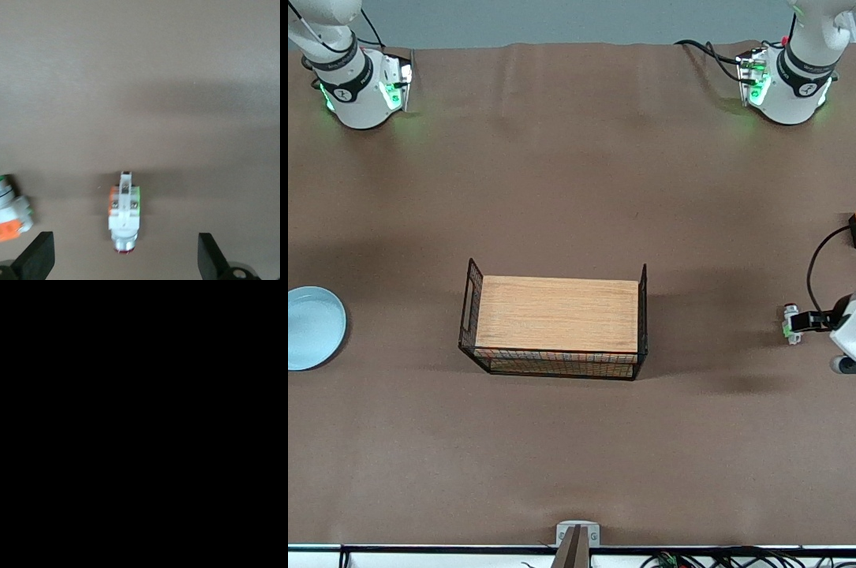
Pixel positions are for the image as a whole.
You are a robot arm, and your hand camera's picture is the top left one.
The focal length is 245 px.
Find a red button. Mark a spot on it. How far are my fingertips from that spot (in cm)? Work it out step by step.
Where the fingertips would meet: at (126, 246), depth ~ 16.4 cm
Red button: at (125, 214), depth ~ 23.8 cm
Ahead = object depth - fingertip depth = 23.8 - 16.4 = 7.4 cm
Right of the fingertips ~ -0.5 cm
Down from the fingertips ~ -0.3 cm
Total distance = sqrt(ahead**2 + right**2 + down**2) = sqrt(7.4**2 + (-0.5)**2 + (-0.3)**2) = 7.4 cm
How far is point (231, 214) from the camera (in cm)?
28.2
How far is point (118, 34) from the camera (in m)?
0.227
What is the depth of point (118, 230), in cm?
25.0
